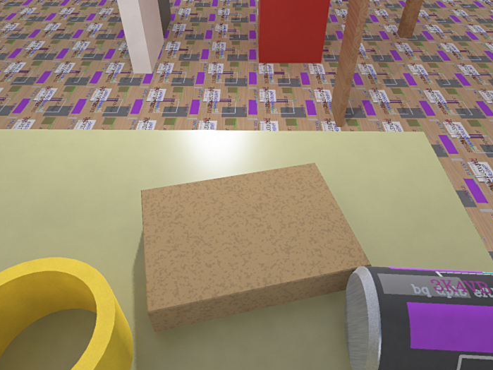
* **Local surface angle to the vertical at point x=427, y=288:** 80 deg
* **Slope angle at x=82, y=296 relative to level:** 90 deg
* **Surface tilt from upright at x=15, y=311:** 0 deg
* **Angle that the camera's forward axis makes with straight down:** 46 deg
